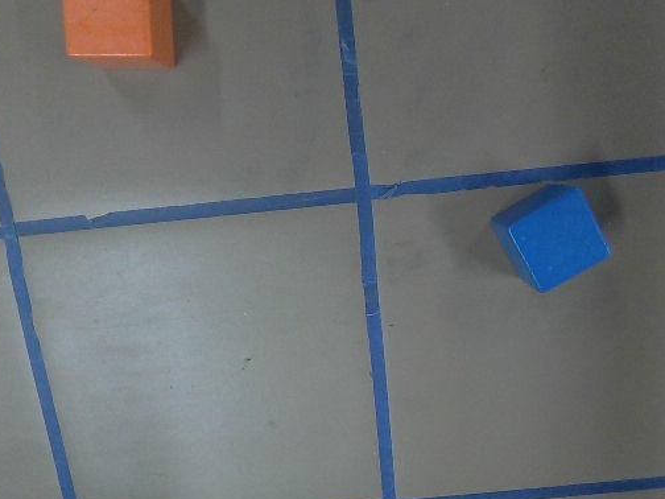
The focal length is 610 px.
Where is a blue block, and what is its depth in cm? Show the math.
Pixel: (553, 240)
Opposite edges: (530, 197), (574, 277)
Apparent span = sqrt((574 - 530)**2 + (277 - 197)**2) = 91 px
Real span ~ 5.9 cm
Depth = focal length * real span / apparent span = 610 * 5.9 / 91 = 39.5 cm
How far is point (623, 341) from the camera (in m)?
0.442
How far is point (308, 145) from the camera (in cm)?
40.8
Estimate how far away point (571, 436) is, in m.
0.460
